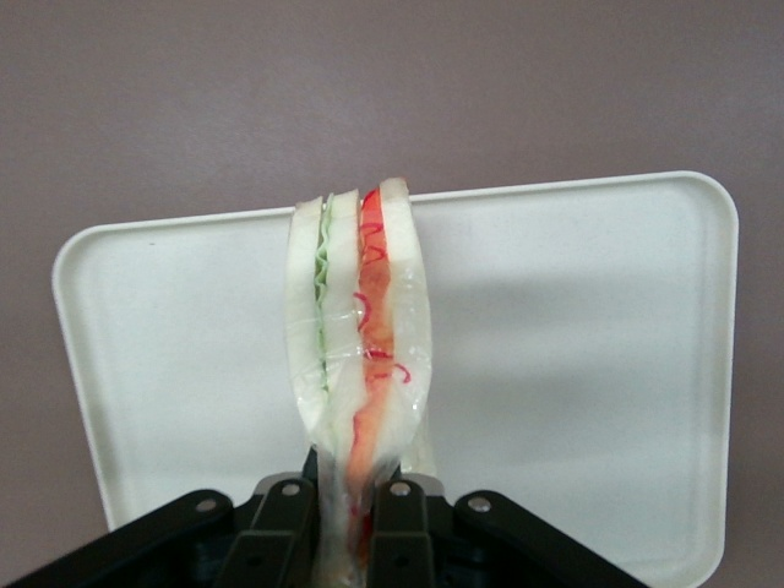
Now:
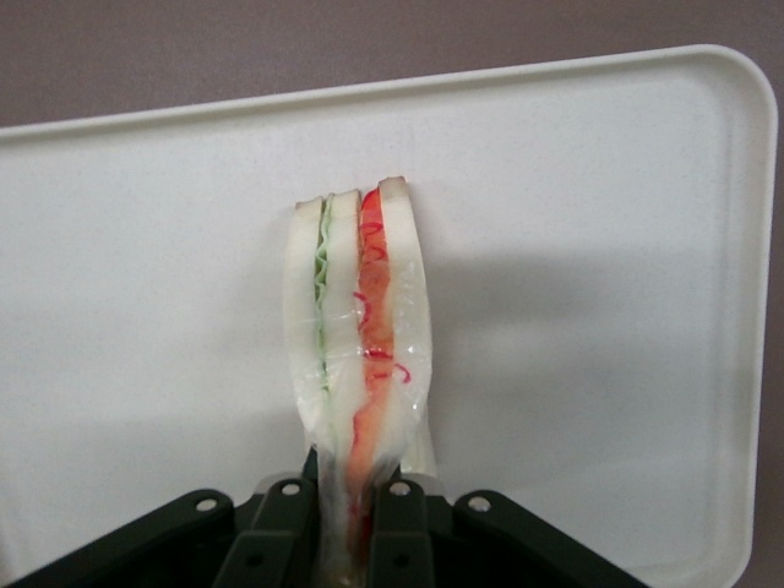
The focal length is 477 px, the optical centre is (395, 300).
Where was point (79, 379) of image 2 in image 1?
[206, 400]
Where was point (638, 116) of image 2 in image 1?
[638, 216]
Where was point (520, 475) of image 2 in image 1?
[543, 484]
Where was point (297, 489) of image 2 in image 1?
on the gripper
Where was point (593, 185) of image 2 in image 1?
[604, 265]
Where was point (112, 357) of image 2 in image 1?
[233, 384]
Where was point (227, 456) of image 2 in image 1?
hidden
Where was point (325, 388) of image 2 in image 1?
moved
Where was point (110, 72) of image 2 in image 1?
[250, 175]
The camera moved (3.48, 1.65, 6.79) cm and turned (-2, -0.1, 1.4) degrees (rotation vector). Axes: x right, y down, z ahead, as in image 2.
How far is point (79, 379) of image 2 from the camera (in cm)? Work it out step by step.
Same point in image 1: (206, 400)
Lens distortion: small
Corrected for the turn = (206, 400) rotated by (2, 0.1, -1.4) degrees = (211, 387)
Shift in x = 211 - 79 = 132 px
Pixels from centre = 211 - 395 = -184 px
Depth = (focal length * move right - pixels from centre * move ahead) / shift = (477 * 3.48 - (-184) * 6.79) / 132 = (1659.96 - (-1249.36)) / 132 = 2909.32 / 132 = 22.0 cm
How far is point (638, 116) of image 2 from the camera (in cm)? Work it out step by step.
Same point in image 1: (638, 216)
Lens distortion: small
Corrected for the turn = (638, 216) rotated by (2, 0.1, -1.4) degrees = (638, 193)
Shift in y = 193 - 116 = 77 px
Pixels from centre = 193 - 300 = -107 px
Depth = (focal length * move down - pixels from centre * move ahead) / shift = (477 * 1.65 - (-107) * 6.79) / 77 = (787.05 - (-726.53)) / 77 = 1513.58 / 77 = 19.7 cm
